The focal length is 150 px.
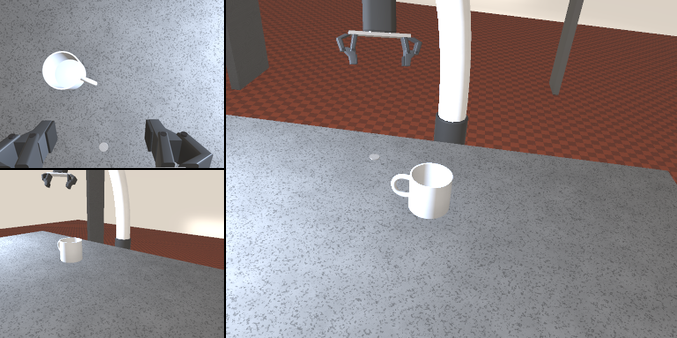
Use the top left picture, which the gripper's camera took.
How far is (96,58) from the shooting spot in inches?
15.91

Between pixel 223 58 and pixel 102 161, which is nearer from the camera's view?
pixel 102 161

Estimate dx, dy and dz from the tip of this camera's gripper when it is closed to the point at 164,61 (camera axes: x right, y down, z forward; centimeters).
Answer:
(15.2, -10.3, 27.5)

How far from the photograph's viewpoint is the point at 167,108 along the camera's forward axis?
406 mm

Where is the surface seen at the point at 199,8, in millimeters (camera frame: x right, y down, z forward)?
(243, -210, 424)

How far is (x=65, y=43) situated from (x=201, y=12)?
0.38m

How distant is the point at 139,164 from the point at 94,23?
0.39 m

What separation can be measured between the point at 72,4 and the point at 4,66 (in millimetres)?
239

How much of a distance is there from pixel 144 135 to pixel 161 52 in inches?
8.88

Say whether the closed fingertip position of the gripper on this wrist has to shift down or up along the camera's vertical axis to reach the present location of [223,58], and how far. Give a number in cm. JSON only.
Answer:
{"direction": "up", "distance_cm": 11.2}

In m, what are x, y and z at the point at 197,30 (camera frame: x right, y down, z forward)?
(0.235, -0.147, 0.421)

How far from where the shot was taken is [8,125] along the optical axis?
38.6cm

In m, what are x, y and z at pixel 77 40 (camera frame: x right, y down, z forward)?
(-0.090, -0.115, 0.404)

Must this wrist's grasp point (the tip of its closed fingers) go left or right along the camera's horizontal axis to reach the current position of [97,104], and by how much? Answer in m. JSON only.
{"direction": "left", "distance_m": 0.028}

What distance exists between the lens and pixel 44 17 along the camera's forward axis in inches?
15.87

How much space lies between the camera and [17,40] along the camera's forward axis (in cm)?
39.7

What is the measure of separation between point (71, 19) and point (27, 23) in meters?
0.11

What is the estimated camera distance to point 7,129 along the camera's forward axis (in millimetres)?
385

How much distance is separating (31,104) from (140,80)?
11.30 inches

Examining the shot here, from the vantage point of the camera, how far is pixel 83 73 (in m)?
0.35

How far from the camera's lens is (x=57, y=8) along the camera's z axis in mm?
406

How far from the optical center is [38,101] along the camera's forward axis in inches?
15.43

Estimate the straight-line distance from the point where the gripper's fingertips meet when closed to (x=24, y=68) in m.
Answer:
0.35
